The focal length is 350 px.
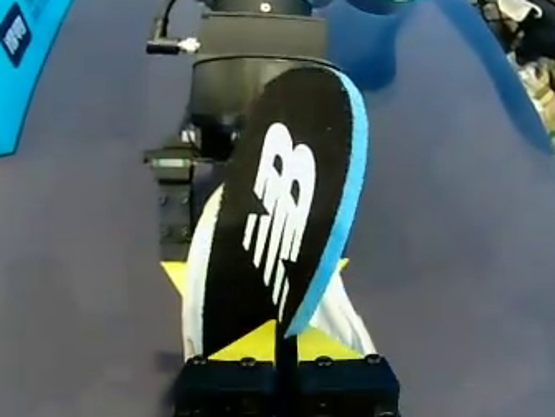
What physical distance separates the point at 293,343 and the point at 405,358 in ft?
0.637

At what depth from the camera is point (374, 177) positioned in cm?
30.7

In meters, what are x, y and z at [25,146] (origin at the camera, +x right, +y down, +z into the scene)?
(-0.257, -0.059, 0.285)

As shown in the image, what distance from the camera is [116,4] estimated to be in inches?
14.74

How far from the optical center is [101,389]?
21.7 centimetres

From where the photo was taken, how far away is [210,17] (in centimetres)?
15.4

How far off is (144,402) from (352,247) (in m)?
0.206

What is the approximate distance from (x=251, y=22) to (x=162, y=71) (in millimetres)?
212

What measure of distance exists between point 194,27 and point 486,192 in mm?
374

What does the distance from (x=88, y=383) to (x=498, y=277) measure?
367 millimetres

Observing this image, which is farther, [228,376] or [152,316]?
[152,316]

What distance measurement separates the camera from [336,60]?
36.0cm

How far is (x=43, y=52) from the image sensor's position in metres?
0.322

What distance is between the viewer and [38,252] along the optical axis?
0.250m

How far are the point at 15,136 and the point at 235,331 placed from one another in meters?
0.325

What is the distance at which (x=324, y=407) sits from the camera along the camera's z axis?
0.074 meters

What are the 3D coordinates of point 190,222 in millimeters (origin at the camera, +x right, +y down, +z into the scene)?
(-52, 9, 207)

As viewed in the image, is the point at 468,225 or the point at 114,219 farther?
the point at 468,225

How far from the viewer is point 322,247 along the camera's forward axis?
0.315ft

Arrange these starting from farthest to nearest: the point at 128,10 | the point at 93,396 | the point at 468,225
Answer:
the point at 128,10, the point at 468,225, the point at 93,396

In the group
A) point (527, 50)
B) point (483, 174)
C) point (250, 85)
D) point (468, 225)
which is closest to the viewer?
point (250, 85)

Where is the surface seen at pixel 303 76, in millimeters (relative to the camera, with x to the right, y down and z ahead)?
(9, -46, 116)

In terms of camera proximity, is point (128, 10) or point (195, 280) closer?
point (195, 280)
